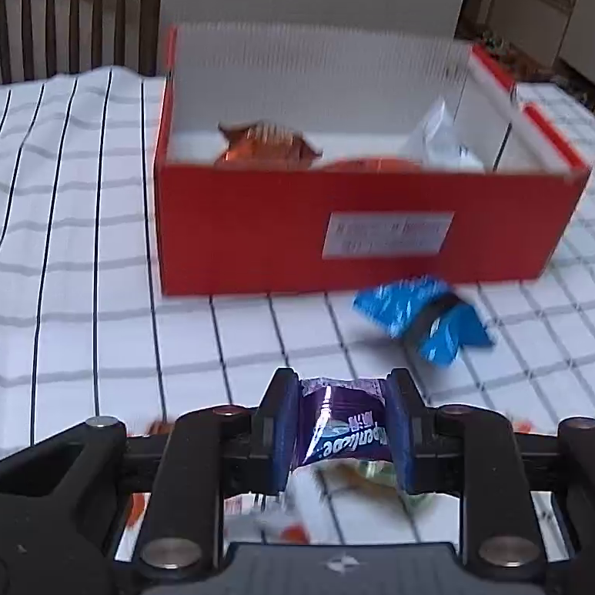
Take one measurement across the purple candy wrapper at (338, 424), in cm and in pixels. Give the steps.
True size ≈ 1.9 cm
Edge pixels: (336, 380), (341, 458)
Size in pixels = sqrt((341 - 336)^2 + (458 - 380)^2) = 78 px
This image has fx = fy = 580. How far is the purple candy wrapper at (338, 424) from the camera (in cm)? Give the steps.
Distance = focal length * true size / size in pixels = 580 * 1.9 / 78 = 14.1 cm
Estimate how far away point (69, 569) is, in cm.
5.2
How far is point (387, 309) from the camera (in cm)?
32.3
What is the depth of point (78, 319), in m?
0.327
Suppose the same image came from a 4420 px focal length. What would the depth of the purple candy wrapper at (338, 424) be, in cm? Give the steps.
Distance = focal length * true size / size in pixels = 4420 * 1.9 / 78 = 107.7 cm
